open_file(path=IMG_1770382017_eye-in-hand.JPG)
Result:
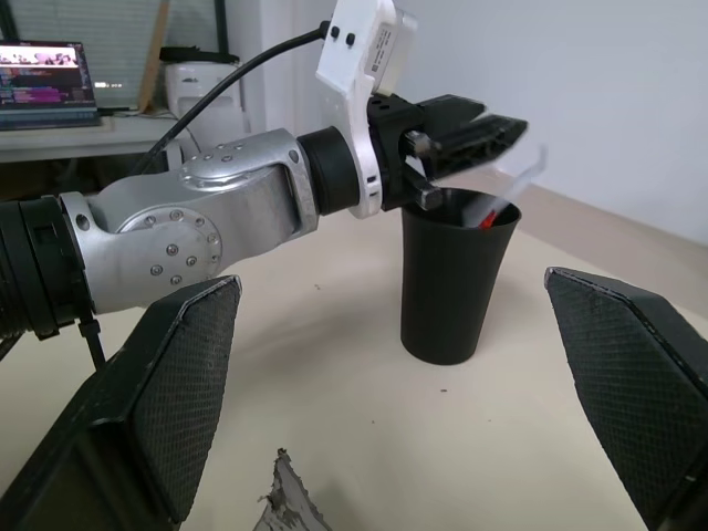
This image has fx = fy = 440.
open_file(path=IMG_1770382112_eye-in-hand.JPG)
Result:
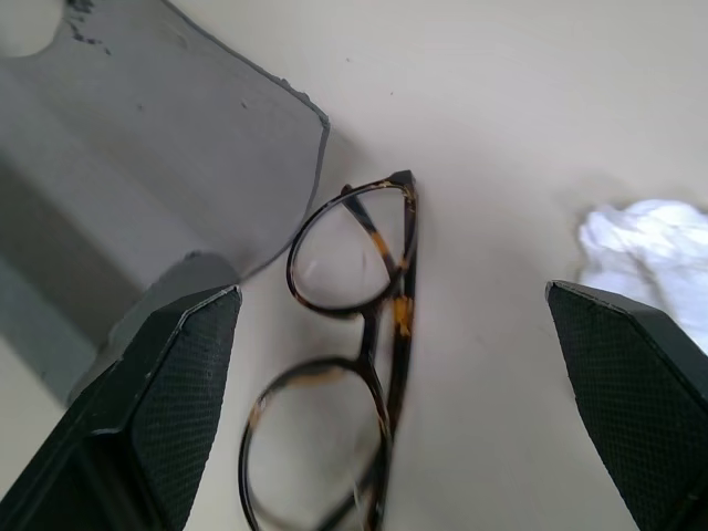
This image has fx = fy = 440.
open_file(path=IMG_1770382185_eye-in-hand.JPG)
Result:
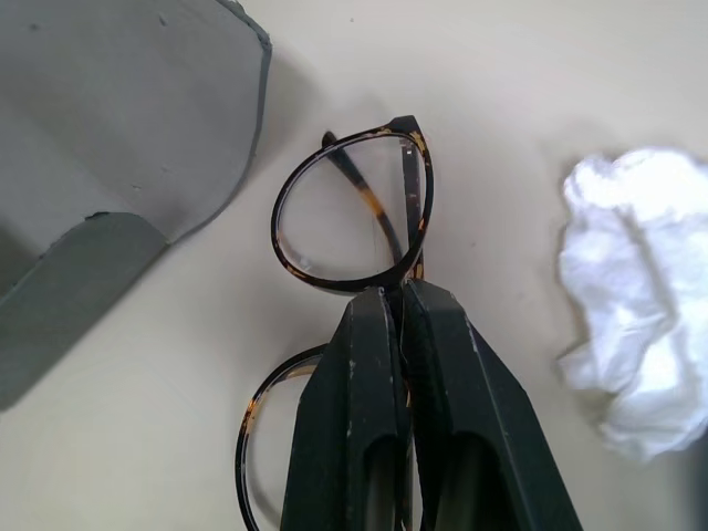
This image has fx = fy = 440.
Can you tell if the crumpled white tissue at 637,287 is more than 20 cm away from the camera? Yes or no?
no
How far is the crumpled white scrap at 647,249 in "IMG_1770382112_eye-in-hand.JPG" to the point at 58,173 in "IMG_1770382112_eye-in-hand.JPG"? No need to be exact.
approximately 23 cm
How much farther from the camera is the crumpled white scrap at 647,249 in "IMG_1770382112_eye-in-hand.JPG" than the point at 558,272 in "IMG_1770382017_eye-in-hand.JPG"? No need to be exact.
6 cm
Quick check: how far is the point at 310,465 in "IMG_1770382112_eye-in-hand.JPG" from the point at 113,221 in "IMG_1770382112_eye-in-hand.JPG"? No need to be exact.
approximately 12 cm
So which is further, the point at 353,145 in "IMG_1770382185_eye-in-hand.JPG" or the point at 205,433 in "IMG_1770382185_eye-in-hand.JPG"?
the point at 353,145 in "IMG_1770382185_eye-in-hand.JPG"
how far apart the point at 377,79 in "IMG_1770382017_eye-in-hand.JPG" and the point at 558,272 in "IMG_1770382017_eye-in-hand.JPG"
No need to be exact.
approximately 15 cm
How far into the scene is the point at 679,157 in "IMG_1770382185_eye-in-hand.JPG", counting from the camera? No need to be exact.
approximately 16 cm
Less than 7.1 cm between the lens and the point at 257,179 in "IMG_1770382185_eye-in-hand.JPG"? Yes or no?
no
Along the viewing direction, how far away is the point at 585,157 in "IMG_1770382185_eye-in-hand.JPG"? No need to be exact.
approximately 16 cm
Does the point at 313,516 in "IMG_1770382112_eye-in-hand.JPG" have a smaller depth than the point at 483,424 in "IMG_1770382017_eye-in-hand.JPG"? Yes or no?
yes
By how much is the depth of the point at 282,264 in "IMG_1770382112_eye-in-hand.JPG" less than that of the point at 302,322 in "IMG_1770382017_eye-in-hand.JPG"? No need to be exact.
19 cm
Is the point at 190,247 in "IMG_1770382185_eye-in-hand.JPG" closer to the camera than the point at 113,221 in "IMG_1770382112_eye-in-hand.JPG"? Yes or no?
yes
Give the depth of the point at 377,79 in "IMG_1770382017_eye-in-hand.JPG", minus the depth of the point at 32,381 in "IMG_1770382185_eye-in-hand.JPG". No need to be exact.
10 cm
